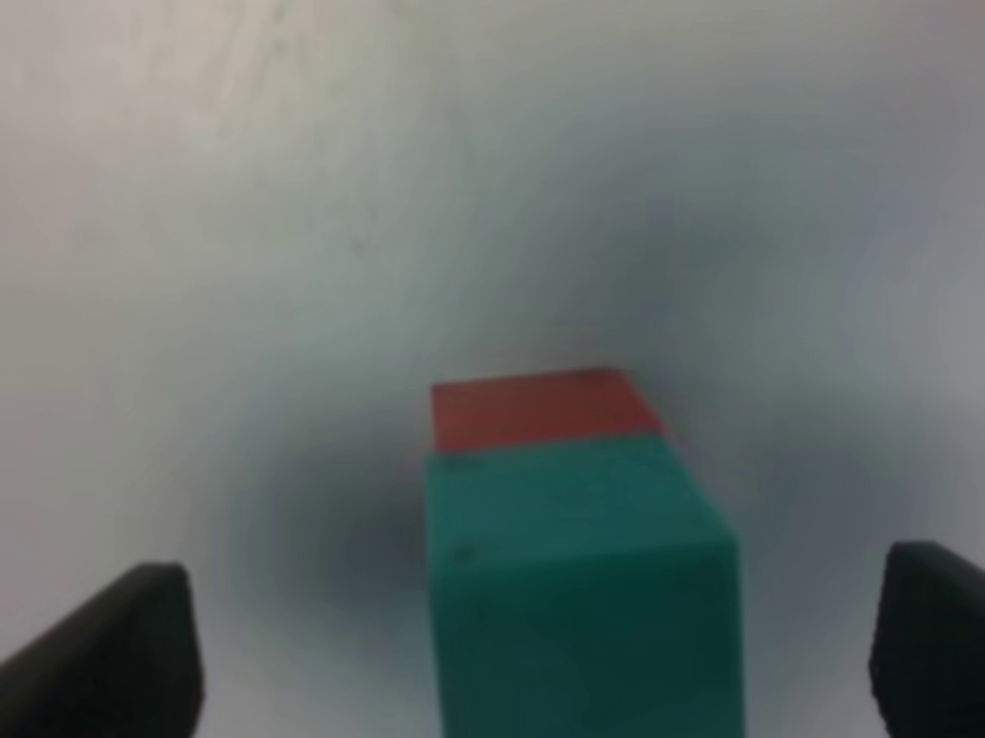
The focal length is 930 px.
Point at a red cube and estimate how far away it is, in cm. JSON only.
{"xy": [537, 408], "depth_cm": 17.5}
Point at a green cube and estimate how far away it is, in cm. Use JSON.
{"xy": [576, 592], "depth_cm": 11.8}
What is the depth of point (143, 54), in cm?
17.0
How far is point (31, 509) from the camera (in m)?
0.19
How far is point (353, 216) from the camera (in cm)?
18.3
